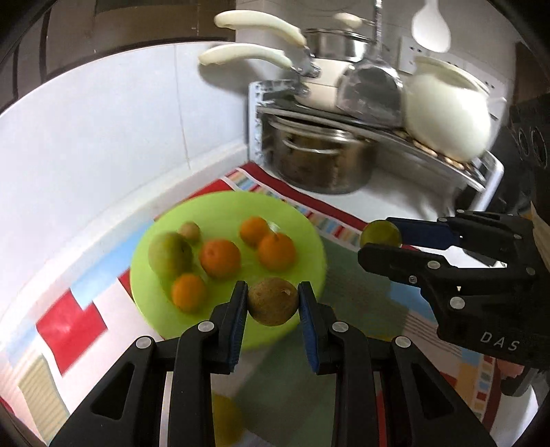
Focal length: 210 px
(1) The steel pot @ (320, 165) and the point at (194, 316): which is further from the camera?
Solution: the steel pot @ (320, 165)
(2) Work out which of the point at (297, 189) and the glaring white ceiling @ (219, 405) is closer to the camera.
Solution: not found
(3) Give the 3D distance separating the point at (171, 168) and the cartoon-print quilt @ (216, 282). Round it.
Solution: cartoon-print quilt not found
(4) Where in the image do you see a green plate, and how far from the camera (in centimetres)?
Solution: (223, 210), 28cm
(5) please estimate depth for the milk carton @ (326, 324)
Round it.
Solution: no milk carton in this image
